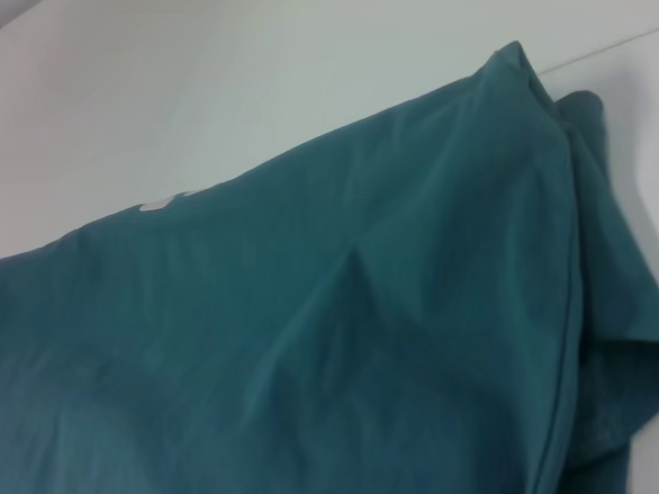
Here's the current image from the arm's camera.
> Could you figure out which of the spot at pixel <135, 214> and the spot at pixel <378, 350> is farther away?
The spot at pixel <135, 214>
> What's the depth to the spot at pixel <23, 457>? (Unit: inches)
15.3 inches
> checking depth order, the spot at pixel <223, 109> or the spot at pixel <89, 392> nearer the camera?
The spot at pixel <89, 392>
